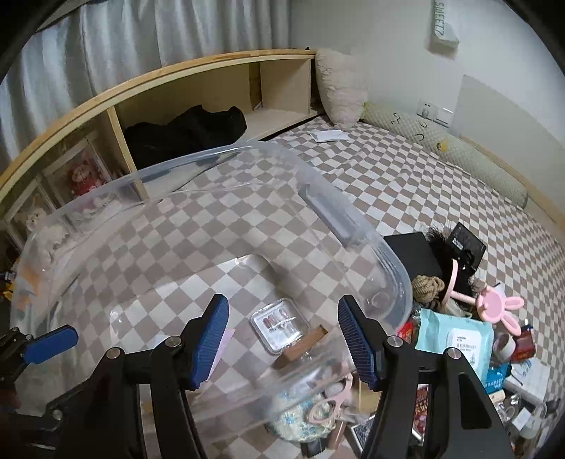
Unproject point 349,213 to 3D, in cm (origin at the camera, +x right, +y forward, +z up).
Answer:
(5.9, 18.7, 2.6)

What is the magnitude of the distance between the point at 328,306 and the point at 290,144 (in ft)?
1.60

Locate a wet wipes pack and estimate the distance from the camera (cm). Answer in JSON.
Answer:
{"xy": [455, 340], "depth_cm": 18.8}

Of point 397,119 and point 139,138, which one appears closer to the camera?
point 139,138

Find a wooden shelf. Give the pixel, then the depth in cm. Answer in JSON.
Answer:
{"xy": [197, 91], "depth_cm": 55.3}

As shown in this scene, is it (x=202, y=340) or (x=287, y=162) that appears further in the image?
(x=287, y=162)

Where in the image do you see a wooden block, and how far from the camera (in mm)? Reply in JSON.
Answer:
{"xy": [303, 348], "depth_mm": 267}

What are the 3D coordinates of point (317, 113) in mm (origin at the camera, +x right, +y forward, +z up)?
(141, 768, 525)

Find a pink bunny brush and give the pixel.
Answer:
(494,303)

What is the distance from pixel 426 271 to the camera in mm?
313

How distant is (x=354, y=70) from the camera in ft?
1.97

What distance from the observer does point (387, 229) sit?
425mm

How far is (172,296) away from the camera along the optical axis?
316mm

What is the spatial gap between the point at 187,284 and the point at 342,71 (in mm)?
806

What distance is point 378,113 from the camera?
73.3 centimetres

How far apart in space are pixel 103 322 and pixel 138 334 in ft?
0.27

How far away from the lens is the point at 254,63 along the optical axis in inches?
25.73

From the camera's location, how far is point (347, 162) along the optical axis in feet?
1.86

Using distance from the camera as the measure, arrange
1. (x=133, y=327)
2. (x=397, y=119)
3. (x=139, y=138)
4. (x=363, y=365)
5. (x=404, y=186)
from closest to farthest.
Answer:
(x=363, y=365) → (x=133, y=327) → (x=139, y=138) → (x=404, y=186) → (x=397, y=119)

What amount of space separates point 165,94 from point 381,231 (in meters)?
0.70

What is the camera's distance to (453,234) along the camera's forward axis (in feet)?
1.18

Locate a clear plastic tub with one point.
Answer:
(356,226)

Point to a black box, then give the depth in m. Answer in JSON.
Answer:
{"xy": [417, 248], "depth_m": 0.346}
